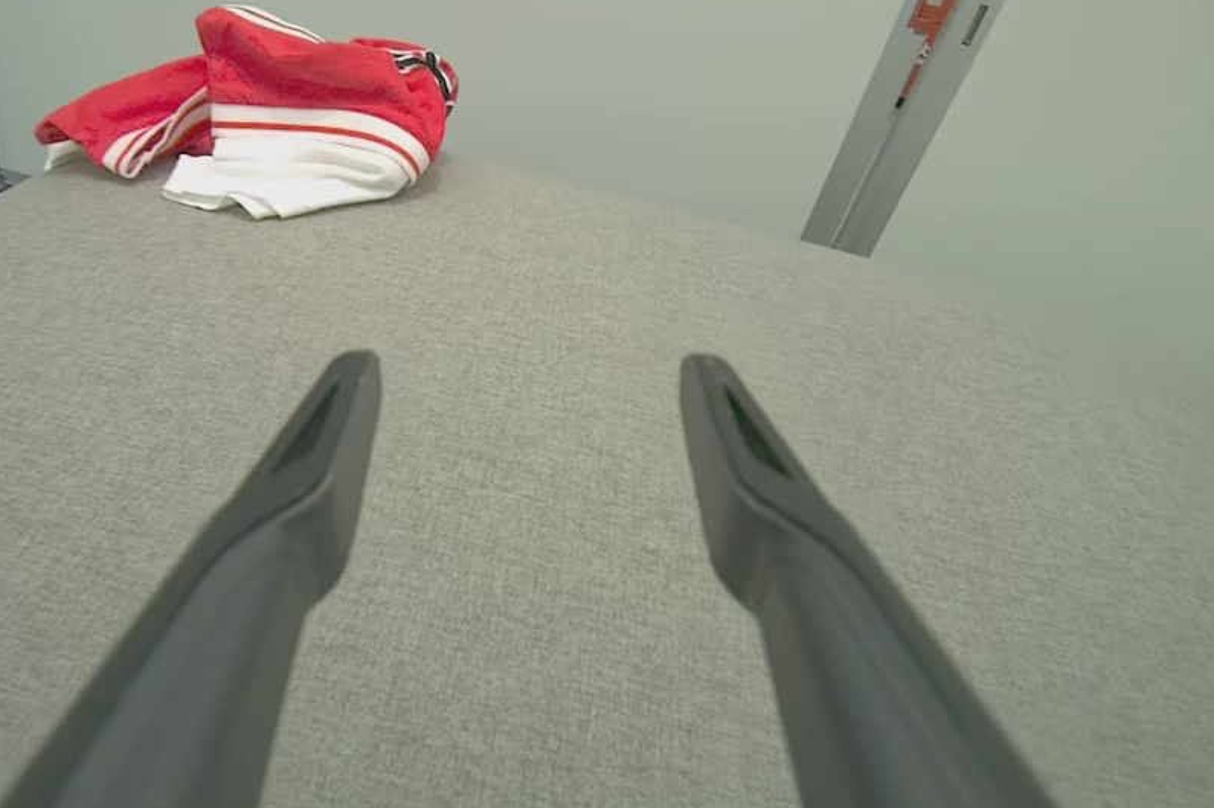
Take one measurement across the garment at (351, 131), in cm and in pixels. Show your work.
True span: about 12.4 cm
Opposite edges: (210, 104), (438, 149)
Apparent span = sqrt((438 - 210)^2 + (149 - 104)^2) = 232 px
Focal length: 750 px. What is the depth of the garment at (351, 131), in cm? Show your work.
Depth = focal length * true span / apparent span = 750 * 12.4 / 232 = 40.1 cm
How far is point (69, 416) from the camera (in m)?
0.243
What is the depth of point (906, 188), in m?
0.729
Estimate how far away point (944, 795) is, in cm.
5.3
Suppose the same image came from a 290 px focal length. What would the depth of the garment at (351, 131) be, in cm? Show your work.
Depth = focal length * true span / apparent span = 290 * 12.4 / 232 = 15.5 cm
